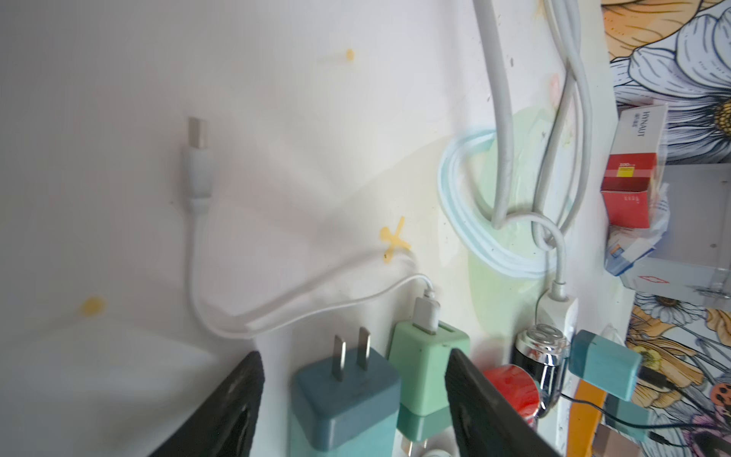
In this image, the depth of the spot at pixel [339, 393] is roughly 96 millimetres.
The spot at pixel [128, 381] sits 76 millimetres from the camera.
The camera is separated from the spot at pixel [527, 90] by 202 millimetres.
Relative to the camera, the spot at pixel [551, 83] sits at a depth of 227 millimetres.
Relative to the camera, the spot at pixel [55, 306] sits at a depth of 66 millimetres.
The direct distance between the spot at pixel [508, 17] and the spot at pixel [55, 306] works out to 259 millimetres.
